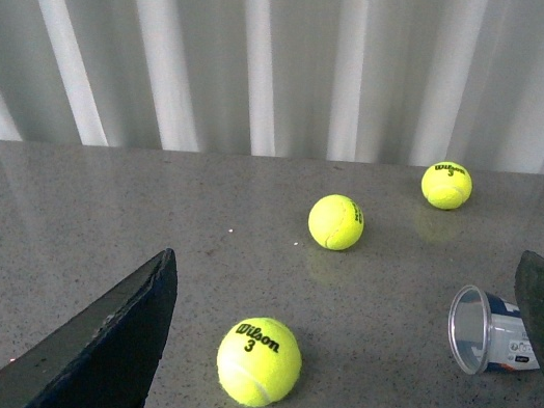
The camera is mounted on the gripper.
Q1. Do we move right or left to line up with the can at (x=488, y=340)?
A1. Right

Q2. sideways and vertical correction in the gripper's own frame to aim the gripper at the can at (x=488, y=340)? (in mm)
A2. Right by 137 mm and down by 203 mm

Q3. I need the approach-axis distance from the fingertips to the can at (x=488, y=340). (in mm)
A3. 141 mm

